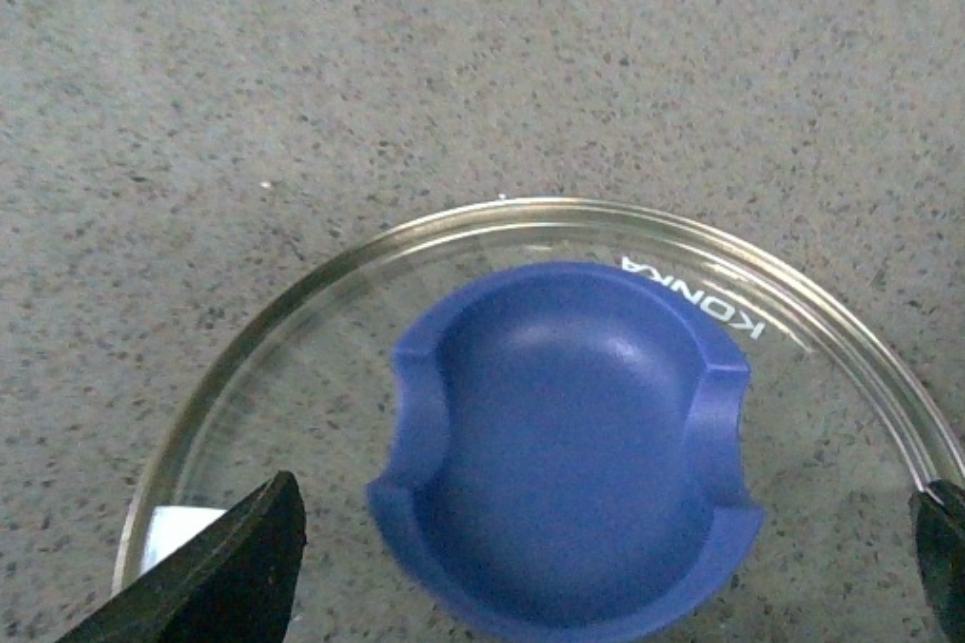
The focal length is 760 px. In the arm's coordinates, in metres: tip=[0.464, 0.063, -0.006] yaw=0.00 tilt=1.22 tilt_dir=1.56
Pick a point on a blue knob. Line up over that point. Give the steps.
Blue knob: pixel (564, 457)
Where the gripper would land: (593, 523)
Gap right in the picture ≈ -0.003 m
Gap up in the picture ≈ 0.011 m
Picture right, in the arm's axes = (cos(yaw), sin(yaw)) = (cos(0.00), sin(0.00)) = (1.000, 0.000)
Picture up, in the arm's axes = (-sin(yaw), cos(yaw)) = (0.000, 1.000)
Move = gap right × picture right + gap up × picture up = -0.003 × (1.000, 0.000) + 0.011 × (0.000, 1.000) = (-0.003, 0.011) m
Target = tip + move = (0.464, 0.063) + (-0.003, 0.011) = (0.461, 0.074) m
Distance to move = √((-0.003)² + 0.011²) = 0.011 m
Lined up to begin with (within 0.02 m)? 0.011 < 0.02, so yes
